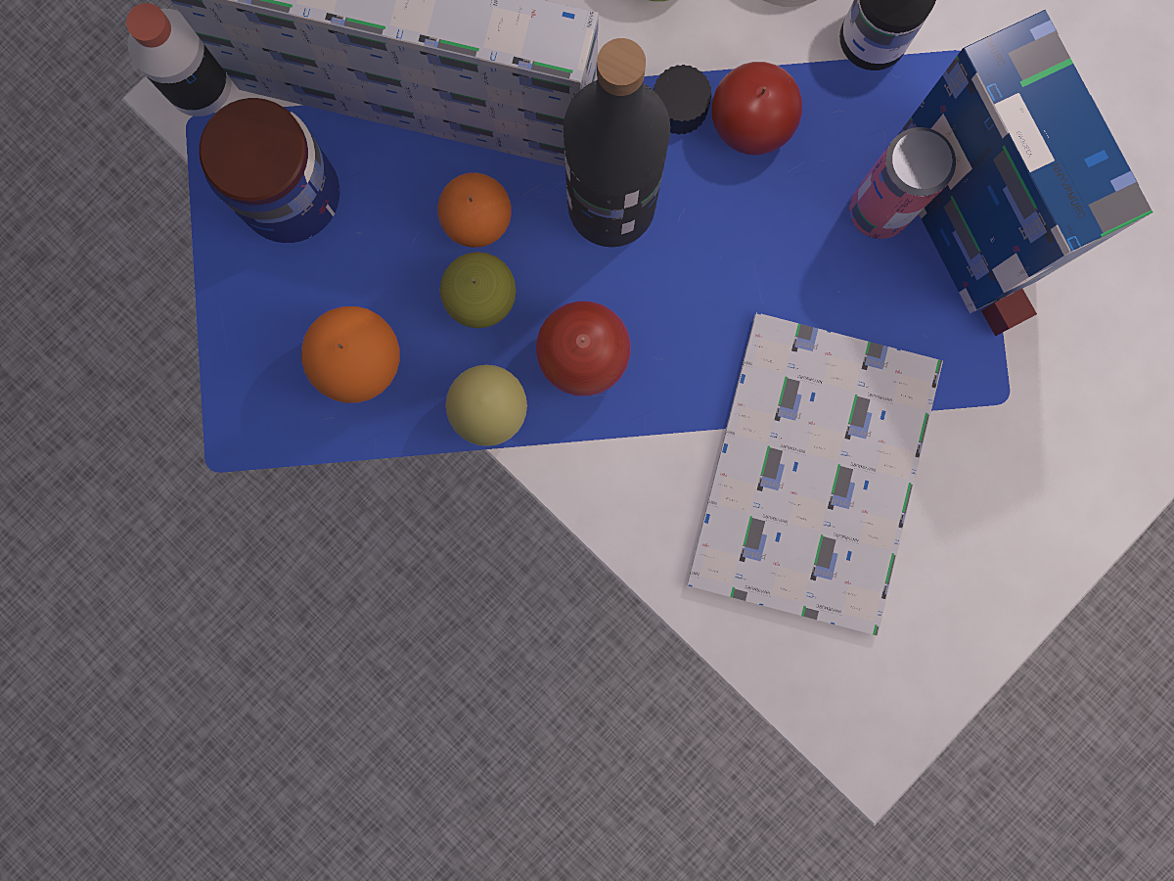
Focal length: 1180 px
**Question:** Distance of the jar from the lens? Answer in cm.
**Answer:** 90.5 cm.

**Question:** Of the bottle seen at (176, 60) and the box seen at (1022, 163), which one is farther from the camera?
**Answer:** The bottle.

**Question:** Give me the width of the jar, please. Answer in cm.
**Answer:** 8.6 cm.

**Question:** length the jar please
Answer in cm.
**Answer:** 13.1 cm.

